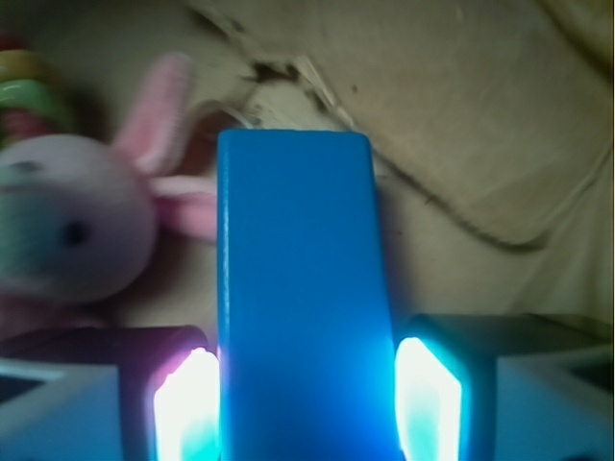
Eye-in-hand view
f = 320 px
What's the length of the vector from the surface at (393,161) to the surface at (472,80)? -> 31 mm
Between the blue block at (297,288) and the surface at (77,113), which is nearer the lens? -> the blue block at (297,288)
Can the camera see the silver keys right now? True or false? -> false
